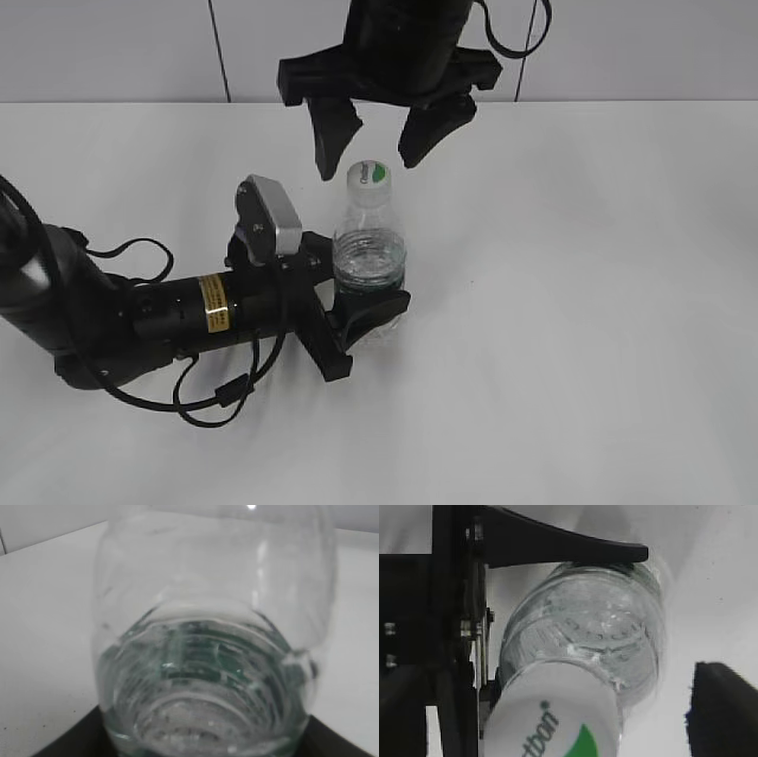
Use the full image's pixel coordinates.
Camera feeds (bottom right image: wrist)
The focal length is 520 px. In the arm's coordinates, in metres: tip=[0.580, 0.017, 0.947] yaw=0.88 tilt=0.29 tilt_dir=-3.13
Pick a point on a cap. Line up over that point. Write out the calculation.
Cap: pixel (554, 753)
Spot straight below the gripper: (559, 703)
Offset right in the picture ≈ 0.000 m
Offset up in the picture ≈ -0.009 m
Picture right, in the arm's axes = (cos(yaw), sin(yaw)) = (cos(0.88), sin(0.88)) = (0.637, 0.771)
Picture up, in the arm's axes = (-sin(yaw), cos(yaw)) = (-0.771, 0.637)
Move = offset right × picture right + offset up × picture up = 0.000 × (0.637, 0.771) + (-0.009) × (-0.771, 0.637) = (0.007, -0.006) m
Target = tip + move = (0.580, 0.017) + (0.007, -0.006) = (0.587, 0.011) m
Length of the move = √(0.007² + (-0.006)²) = 0.009 m
Lined up already (within 0.02 m)? 0.009 < 0.02, so yes
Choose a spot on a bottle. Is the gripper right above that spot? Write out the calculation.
Bottle: pixel (589, 623)
Spot straight below the gripper: (559, 703)
Offset right in the picture ≈ 0.001 m
Offset up in the picture ≈ 0.006 m
Picture right, in the arm's axes = (cos(yaw), sin(yaw)) = (cos(0.88), sin(0.88)) = (0.637, 0.771)
Picture up, in the arm's axes = (-sin(yaw), cos(yaw)) = (-0.771, 0.637)
Move = offset right × picture right + offset up × picture up = 0.001 × (0.637, 0.771) + 0.006 × (-0.771, 0.637) = (-0.004, 0.005) m
Target = tip + move = (0.580, 0.017) + (-0.004, 0.005) = (0.576, 0.022) m
Length of the move = √((-0.004)² + 0.005²) = 0.006 m
Lined up (within 0.02 m)? 0.006 < 0.02, so yes
